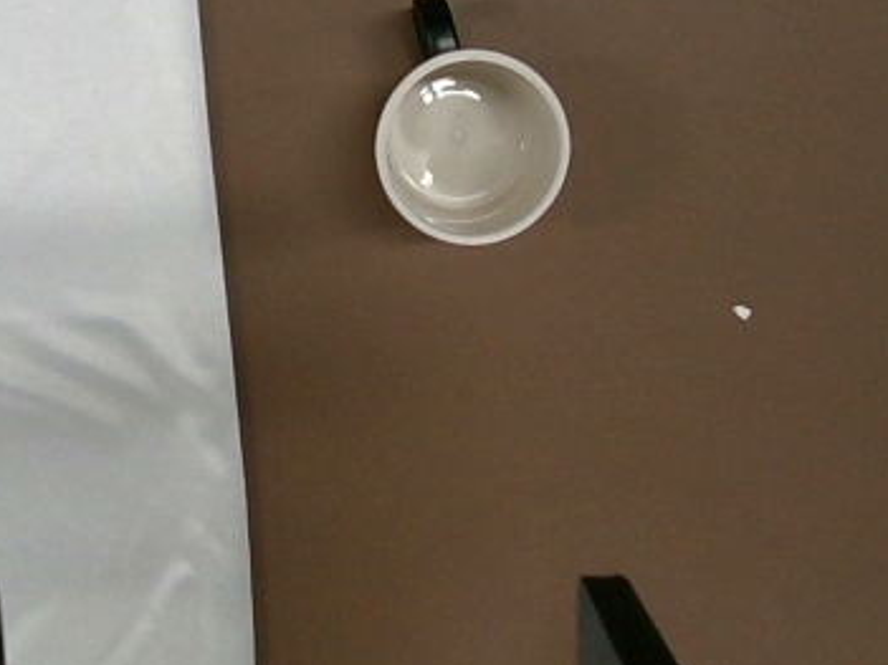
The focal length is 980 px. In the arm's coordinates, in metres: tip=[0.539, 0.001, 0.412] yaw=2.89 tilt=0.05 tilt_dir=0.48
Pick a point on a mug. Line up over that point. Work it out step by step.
Mug: at (471, 140)
Going straight down, the gripper lands at: (358, 235)
Error right in the image: about 0.065 m
Error up in the image: about 0.055 m
Image right, in the arm's axes = (cos(yaw), sin(yaw)) = (cos(2.89), sin(2.89)) = (-0.969, 0.249)
Image up, in the arm's axes = (-sin(yaw), cos(yaw)) = (-0.249, -0.969)
Move = error right * image right + error up * image up = 0.065 * (-0.969, 0.249) + 0.055 * (-0.249, -0.969) = (-0.077, -0.037) m
Goal = tip + move = (0.539, 0.001) + (-0.077, -0.037) = (0.462, -0.036) m
Distance to move = sqrt((-0.077)^2 + (-0.037)^2) = 0.085 m
Already lined up (within 0.02 m)? 0.085 >= 0.02, so no
